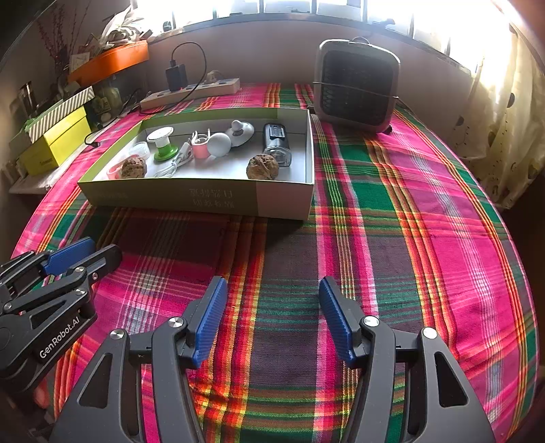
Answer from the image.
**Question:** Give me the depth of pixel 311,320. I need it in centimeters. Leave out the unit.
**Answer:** 11.1

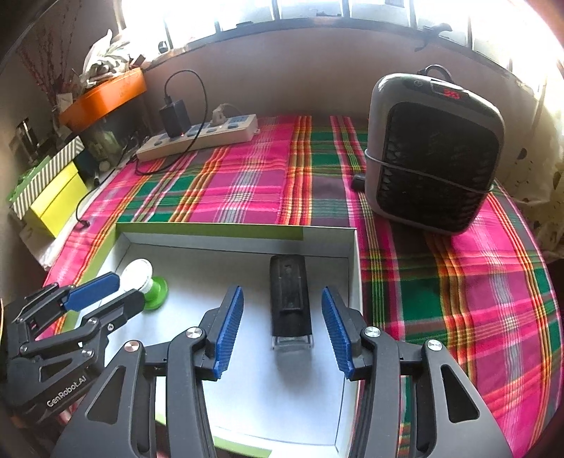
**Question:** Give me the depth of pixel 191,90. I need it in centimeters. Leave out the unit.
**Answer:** 40.0

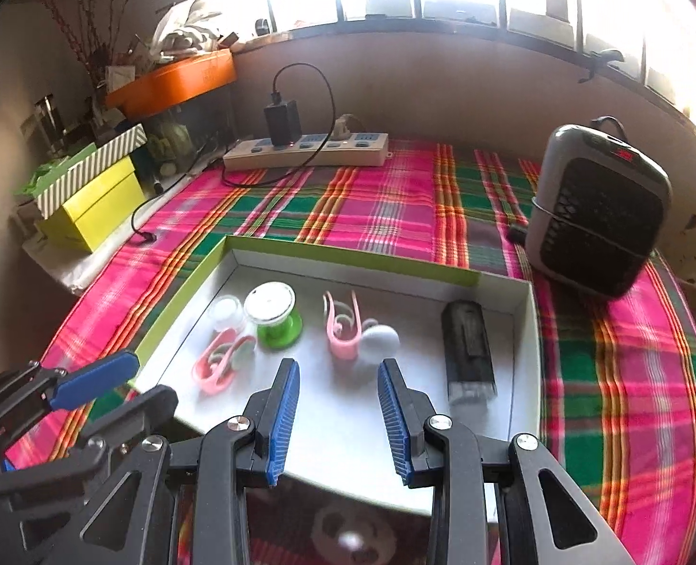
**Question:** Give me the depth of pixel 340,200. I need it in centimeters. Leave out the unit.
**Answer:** 31.3

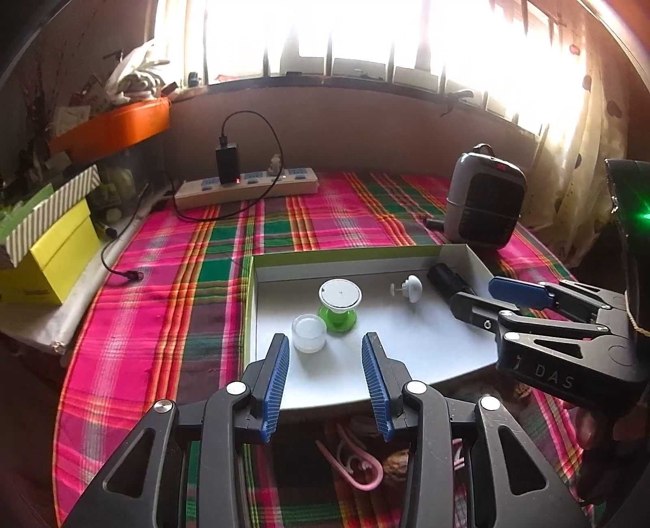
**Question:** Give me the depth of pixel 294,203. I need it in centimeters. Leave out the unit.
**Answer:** 38.7

